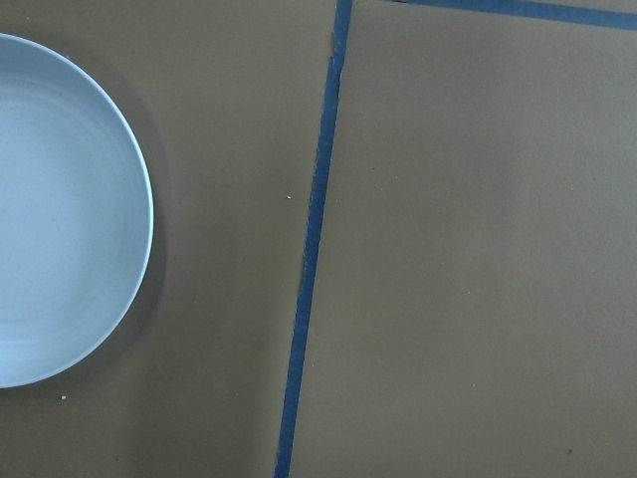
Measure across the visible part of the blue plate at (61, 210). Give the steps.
True span ≈ 18.8 cm
Edge pixels: (77, 67), (77, 362)
Apparent span = 362 − 67 = 295 px
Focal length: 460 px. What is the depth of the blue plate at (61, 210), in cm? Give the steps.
Depth = focal length × true span ÷ apparent span = 460 × 18.8 ÷ 295 = 29.3 cm
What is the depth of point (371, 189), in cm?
31.0
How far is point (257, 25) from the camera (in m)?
0.305
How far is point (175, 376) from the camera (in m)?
0.322
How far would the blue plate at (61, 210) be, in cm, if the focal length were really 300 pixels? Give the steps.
Depth = focal length × true span ÷ apparent span = 300 × 18.8 ÷ 295 = 19.1 cm
